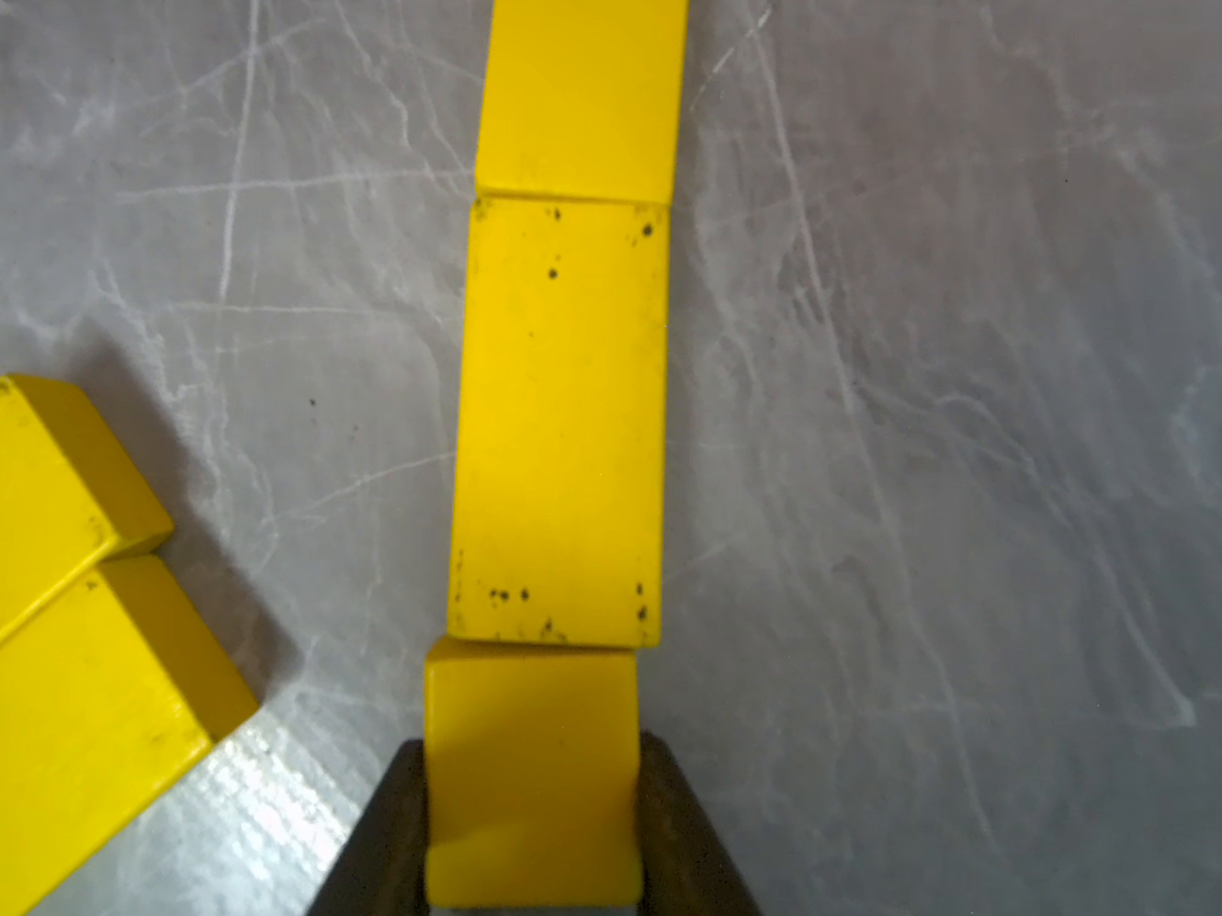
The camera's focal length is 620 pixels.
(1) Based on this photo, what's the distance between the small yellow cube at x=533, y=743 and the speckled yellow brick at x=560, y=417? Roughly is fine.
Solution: around 4 cm
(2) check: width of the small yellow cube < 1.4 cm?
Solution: no
